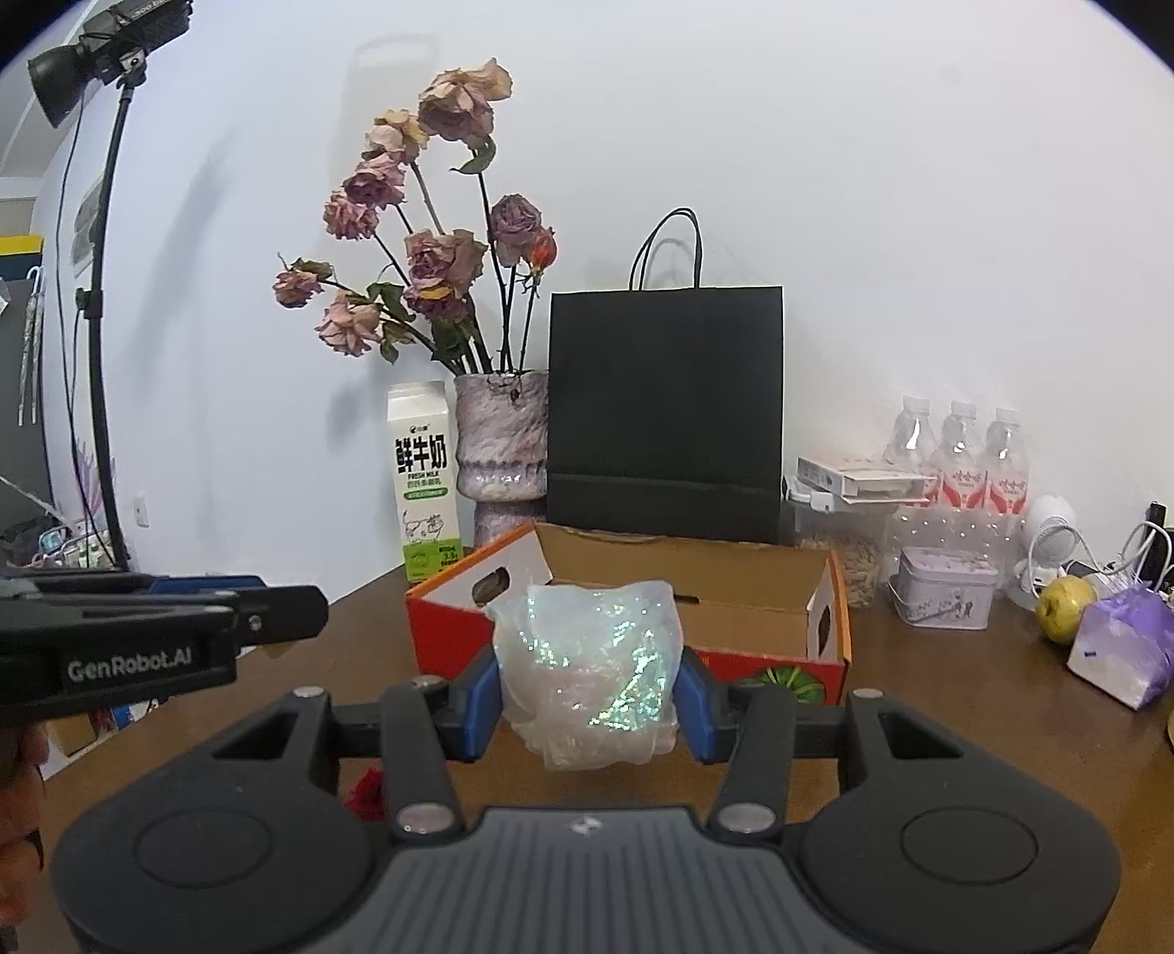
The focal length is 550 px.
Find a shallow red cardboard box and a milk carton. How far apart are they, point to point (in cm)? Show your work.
Shallow red cardboard box: at (760, 607), depth ≈ 53.8 cm
Milk carton: at (417, 409), depth ≈ 59.3 cm
Difference across the image ≈ 43.1 cm
Depth difference = 59.3 − 53.8 = 5.5 cm
Distance = √(difference across the image² + depth difference²) = √(43.1² + 5.5²) = 43.4 cm
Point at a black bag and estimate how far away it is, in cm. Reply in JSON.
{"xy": [666, 385], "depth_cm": 53.6}
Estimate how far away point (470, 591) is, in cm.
48.8
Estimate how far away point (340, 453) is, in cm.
84.5
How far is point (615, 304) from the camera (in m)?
0.537
